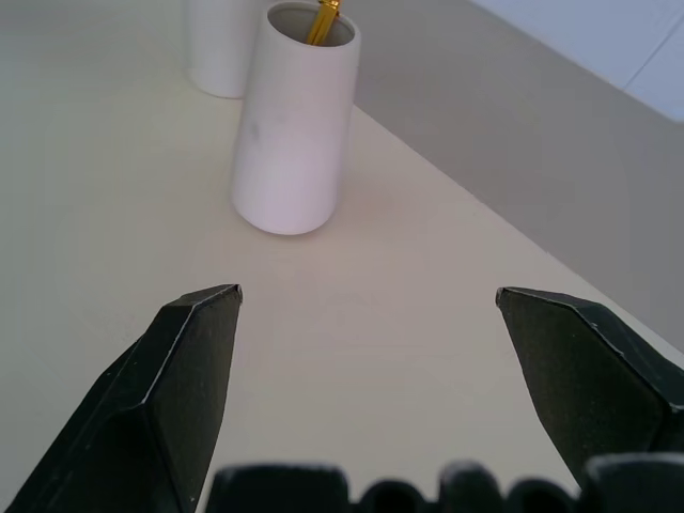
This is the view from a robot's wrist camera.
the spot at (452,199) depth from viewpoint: 41 centimetres
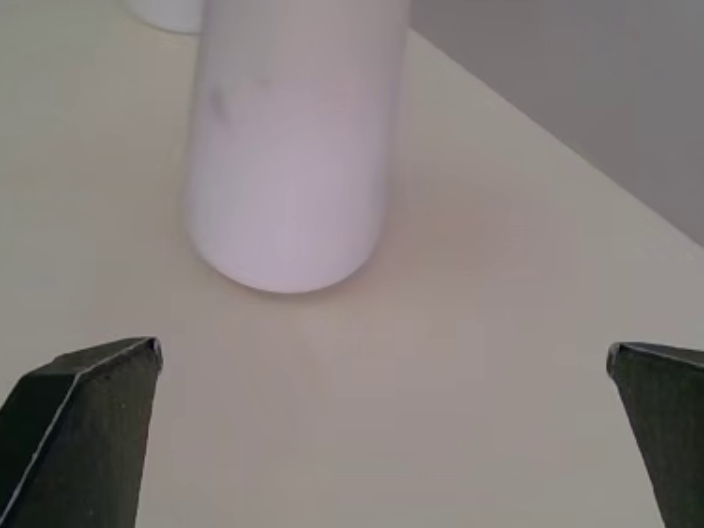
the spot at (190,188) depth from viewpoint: 27 centimetres
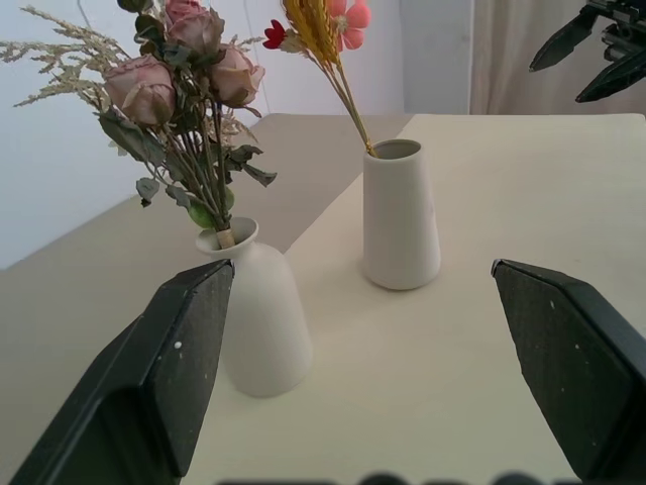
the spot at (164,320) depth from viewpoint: 7 centimetres
